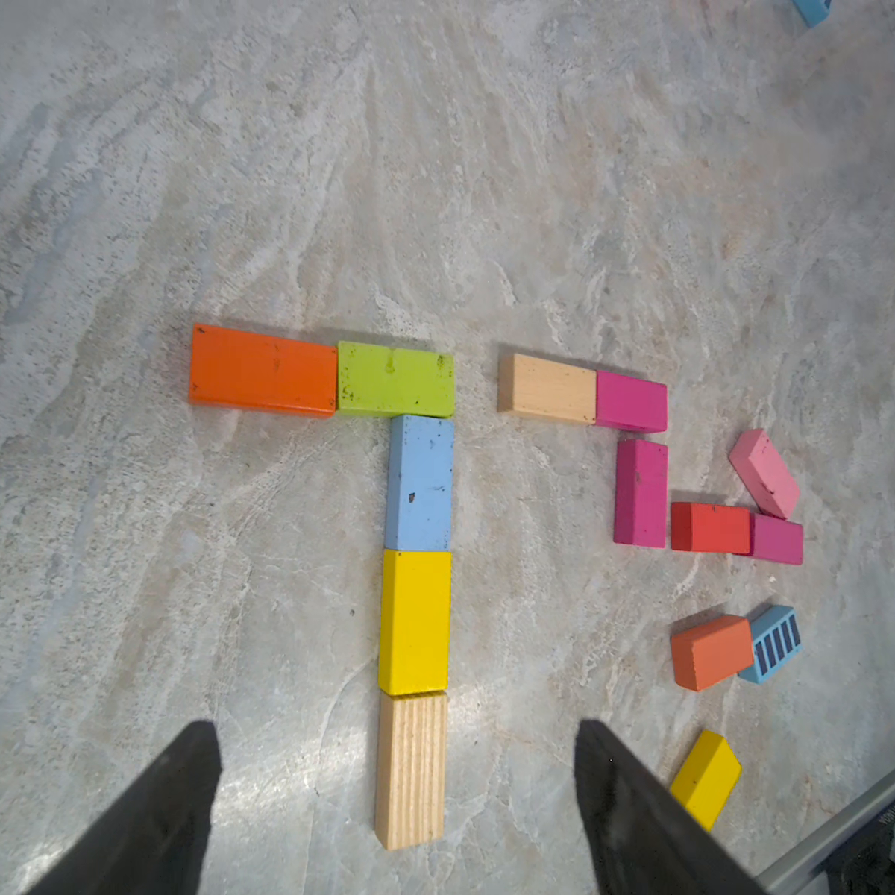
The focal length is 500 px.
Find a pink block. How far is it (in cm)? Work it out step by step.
Position in the image: (755, 458)
Opposite edges: (741, 436), (790, 514)
Size in the image = sqrt((790 - 741)**2 + (514 - 436)**2) = 92 px
Physical size ~ 6.6 cm
Distance from the camera = focal length * physical size / size in the image = 500 * 6.6 / 92 = 35.9 cm
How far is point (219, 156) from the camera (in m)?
0.23
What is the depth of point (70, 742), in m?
0.19
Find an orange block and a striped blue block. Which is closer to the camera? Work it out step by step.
Orange block: at (253, 371), depth ~ 21.0 cm
Striped blue block: at (775, 626), depth ~ 34.8 cm
Compare the depths: 21.0 < 34.8
Closer: orange block
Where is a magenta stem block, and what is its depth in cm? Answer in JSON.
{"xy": [641, 505], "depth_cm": 29.9}
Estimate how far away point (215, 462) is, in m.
0.22
